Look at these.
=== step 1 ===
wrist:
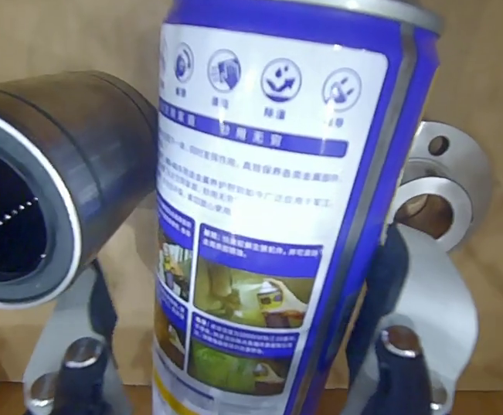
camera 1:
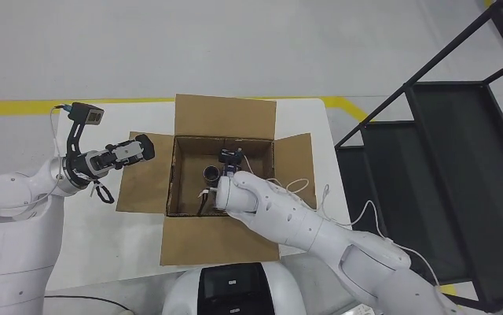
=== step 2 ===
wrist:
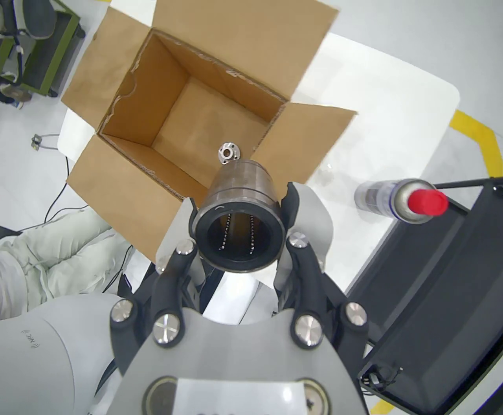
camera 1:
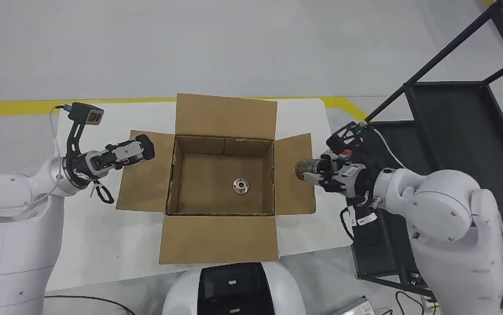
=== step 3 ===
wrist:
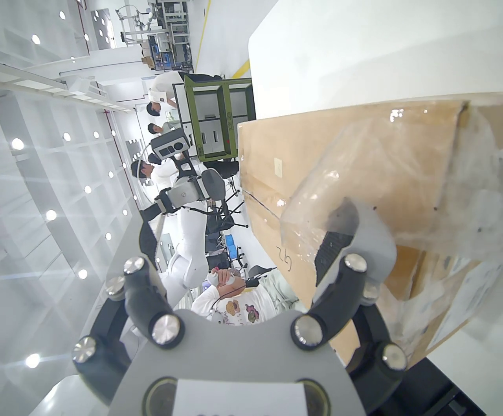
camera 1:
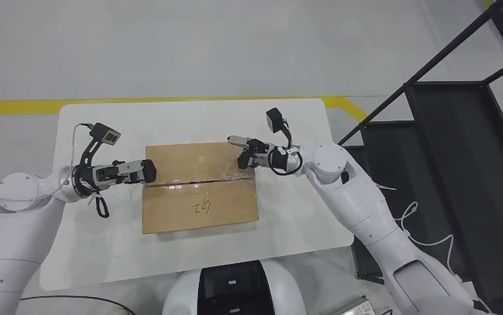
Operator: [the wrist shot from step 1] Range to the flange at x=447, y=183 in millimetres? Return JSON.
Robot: {"value_mm": 121}
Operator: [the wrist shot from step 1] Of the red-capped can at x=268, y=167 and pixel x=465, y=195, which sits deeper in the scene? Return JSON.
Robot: {"value": "pixel x=465, y=195"}
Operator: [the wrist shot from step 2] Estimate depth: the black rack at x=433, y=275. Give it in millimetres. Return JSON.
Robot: {"value_mm": 555}
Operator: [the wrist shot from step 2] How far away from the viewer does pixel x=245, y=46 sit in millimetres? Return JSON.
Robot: {"value_mm": 269}
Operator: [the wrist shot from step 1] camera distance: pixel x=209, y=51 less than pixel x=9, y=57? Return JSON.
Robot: {"value": true}
